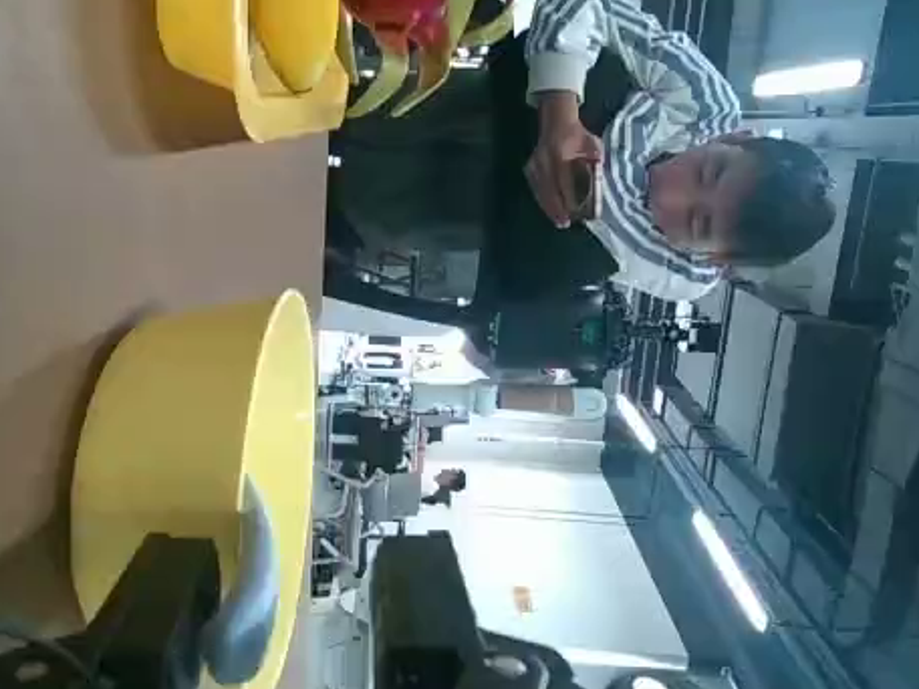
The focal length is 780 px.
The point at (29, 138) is 0 cm above the tabletop.
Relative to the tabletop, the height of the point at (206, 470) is 4 cm.
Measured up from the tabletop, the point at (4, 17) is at 0 cm.
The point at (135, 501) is 2 cm above the tabletop.
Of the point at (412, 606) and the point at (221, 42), the point at (221, 42) is lower.
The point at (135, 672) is 5 cm above the tabletop.
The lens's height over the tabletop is 9 cm.
